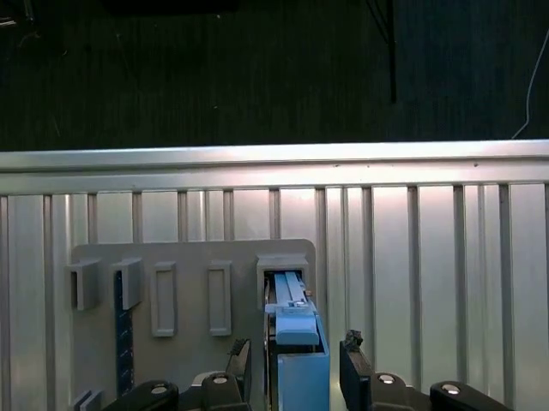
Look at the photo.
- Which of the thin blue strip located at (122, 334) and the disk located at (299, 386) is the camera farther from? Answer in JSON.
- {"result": "thin blue strip"}
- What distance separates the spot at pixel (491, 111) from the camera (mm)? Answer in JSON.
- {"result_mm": 1114}
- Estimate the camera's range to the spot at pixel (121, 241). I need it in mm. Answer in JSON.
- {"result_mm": 290}
